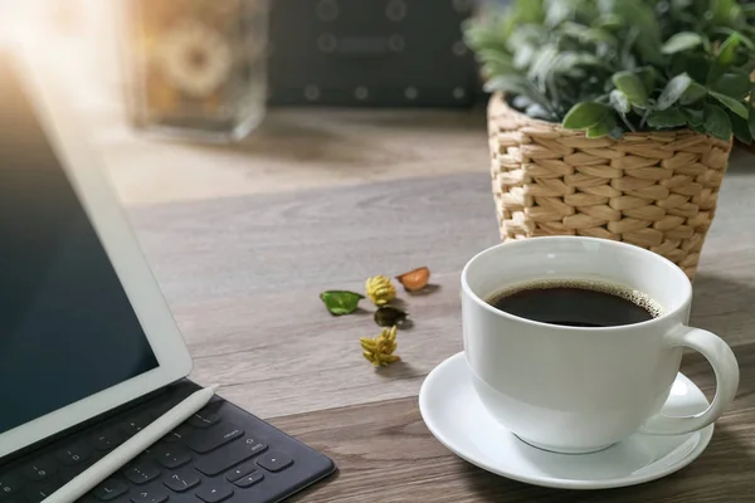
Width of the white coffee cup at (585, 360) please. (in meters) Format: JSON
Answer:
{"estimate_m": 0.124}
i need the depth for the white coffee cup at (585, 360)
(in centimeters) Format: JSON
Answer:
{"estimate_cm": 65.2}
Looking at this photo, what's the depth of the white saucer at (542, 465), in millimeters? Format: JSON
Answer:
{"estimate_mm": 680}
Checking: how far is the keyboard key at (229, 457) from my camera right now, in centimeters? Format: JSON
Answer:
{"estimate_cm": 69.8}
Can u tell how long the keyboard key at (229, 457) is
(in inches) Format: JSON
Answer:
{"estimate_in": 1.2}
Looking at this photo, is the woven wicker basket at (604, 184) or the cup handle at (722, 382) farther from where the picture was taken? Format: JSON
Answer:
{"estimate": "woven wicker basket"}
